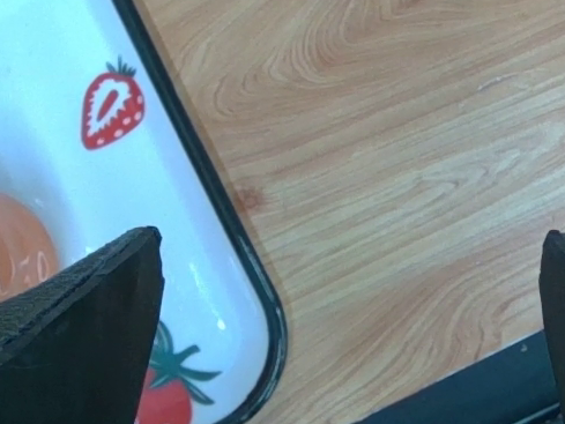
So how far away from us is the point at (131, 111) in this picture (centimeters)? 36.4 centimeters
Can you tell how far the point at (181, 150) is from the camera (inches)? 14.1 inches
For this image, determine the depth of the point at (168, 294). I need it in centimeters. 35.8 centimeters
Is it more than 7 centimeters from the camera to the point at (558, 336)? yes
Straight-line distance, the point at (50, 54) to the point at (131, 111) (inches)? 1.9 inches
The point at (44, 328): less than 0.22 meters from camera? yes
